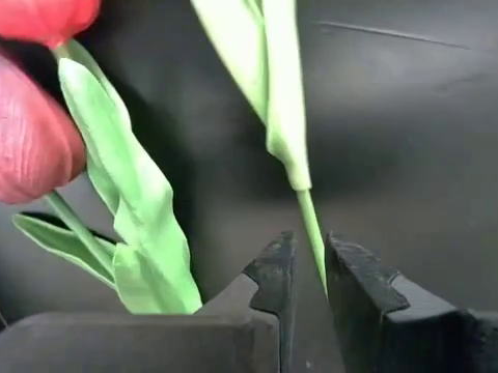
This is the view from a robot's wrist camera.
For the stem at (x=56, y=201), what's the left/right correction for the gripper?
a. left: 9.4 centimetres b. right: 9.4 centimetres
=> a. left: 9.4 centimetres
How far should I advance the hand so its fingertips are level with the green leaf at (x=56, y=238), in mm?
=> 21 millimetres
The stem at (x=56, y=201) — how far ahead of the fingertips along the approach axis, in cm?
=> 1.7 centimetres
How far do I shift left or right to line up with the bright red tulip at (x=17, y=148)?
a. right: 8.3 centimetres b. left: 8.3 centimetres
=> b. left: 8.3 centimetres
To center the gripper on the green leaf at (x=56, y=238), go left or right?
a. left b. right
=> a. left
